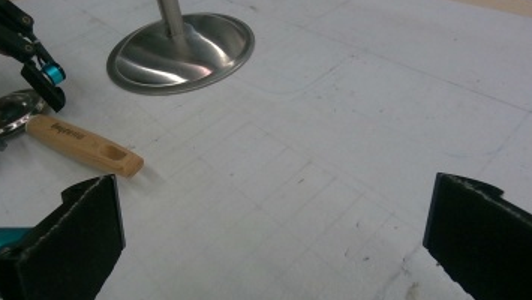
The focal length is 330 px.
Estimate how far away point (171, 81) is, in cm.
28.3
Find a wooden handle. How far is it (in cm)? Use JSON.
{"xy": [75, 141], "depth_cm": 21.5}
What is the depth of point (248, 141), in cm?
23.0
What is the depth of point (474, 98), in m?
0.23
